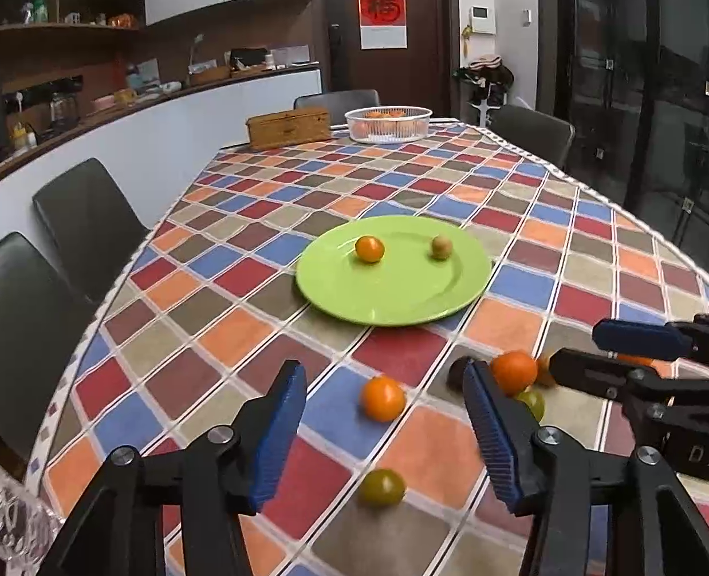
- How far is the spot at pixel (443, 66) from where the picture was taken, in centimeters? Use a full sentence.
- In camera coordinates, the spot at pixel (443, 66) has a depth of 209.4 centimeters.
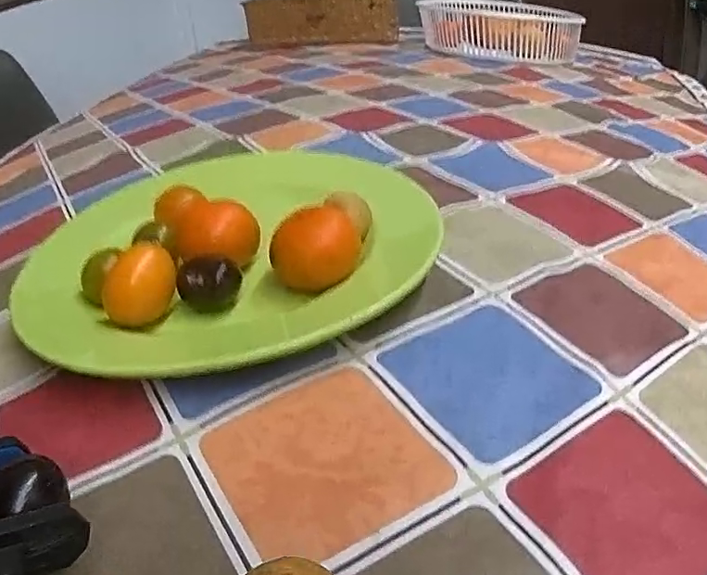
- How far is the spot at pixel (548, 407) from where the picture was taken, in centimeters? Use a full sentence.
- In camera coordinates, the spot at pixel (548, 407) has a depth of 19.4 centimeters.
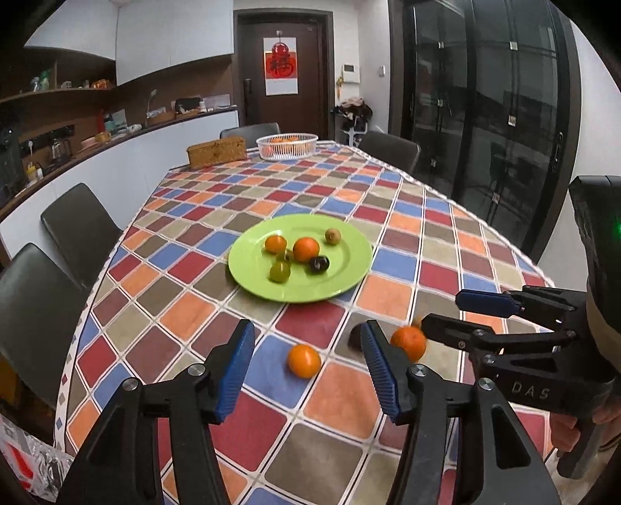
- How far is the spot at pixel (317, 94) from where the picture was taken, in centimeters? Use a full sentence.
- In camera coordinates, the spot at pixel (317, 94) has a depth of 201.9 centimeters.
